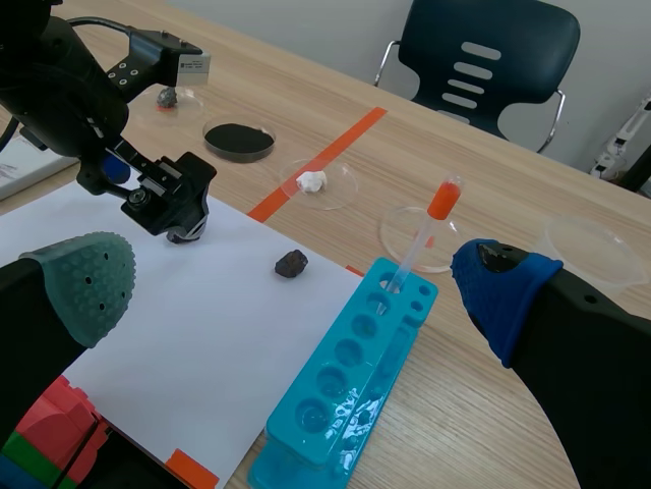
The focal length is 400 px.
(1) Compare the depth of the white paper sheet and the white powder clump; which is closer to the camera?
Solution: white paper sheet
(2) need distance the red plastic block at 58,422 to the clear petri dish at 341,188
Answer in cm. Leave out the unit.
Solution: 33.2
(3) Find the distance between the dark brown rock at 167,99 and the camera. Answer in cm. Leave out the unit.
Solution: 50.0
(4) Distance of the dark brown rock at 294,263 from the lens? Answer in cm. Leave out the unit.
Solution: 34.6
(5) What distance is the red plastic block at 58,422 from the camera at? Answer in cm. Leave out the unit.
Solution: 21.3
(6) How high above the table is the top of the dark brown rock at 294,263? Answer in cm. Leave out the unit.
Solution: 2.2
